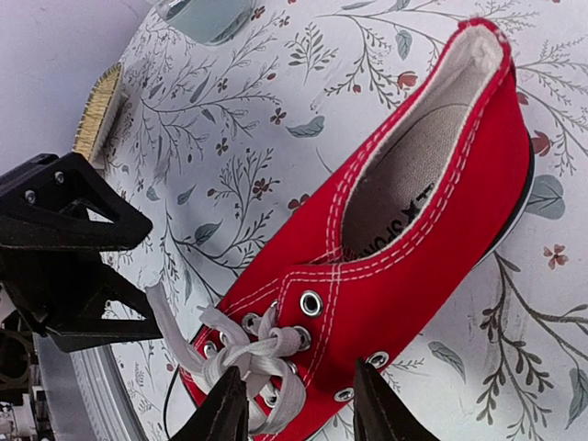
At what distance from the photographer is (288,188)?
0.18 metres

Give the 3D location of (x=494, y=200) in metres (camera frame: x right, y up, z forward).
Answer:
(0.061, 0.005, 0.082)

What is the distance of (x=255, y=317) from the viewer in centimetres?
12.4

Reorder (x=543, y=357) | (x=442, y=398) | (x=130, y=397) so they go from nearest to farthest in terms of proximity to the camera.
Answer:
(x=543, y=357), (x=442, y=398), (x=130, y=397)

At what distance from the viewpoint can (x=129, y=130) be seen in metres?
0.36

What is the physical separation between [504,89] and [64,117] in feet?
2.53

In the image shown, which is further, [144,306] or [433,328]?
[144,306]

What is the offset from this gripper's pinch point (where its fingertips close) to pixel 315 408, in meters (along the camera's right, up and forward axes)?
(0.006, -0.020, 0.011)

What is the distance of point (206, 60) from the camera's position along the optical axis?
0.28 meters

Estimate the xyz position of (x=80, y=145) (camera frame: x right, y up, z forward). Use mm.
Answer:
(-363, 123, 433)

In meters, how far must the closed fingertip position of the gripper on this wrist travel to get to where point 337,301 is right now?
0.03

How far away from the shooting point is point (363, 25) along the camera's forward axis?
0.569 feet

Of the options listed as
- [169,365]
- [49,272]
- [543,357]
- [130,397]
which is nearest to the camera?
[543,357]

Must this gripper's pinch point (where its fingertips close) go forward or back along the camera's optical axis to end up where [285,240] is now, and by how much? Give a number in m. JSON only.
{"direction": "forward", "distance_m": 0.023}

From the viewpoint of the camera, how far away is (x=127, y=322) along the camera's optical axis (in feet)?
0.49

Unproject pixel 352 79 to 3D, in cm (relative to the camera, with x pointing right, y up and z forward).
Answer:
(3.4, 8.2, 17.1)

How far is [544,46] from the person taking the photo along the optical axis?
10.6 cm

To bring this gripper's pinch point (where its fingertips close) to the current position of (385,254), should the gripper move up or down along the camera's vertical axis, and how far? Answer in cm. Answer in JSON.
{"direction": "up", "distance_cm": 4.2}

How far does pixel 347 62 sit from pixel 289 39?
0.211 ft

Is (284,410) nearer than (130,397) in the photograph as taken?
Yes

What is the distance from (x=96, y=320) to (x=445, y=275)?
17.5 centimetres

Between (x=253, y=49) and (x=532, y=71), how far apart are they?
0.680 feet

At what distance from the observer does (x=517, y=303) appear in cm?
10.4

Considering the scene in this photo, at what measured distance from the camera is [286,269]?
0.372 ft

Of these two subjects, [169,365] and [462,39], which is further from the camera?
[169,365]

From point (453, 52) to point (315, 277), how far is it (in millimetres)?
81

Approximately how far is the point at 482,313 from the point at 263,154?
0.517 feet
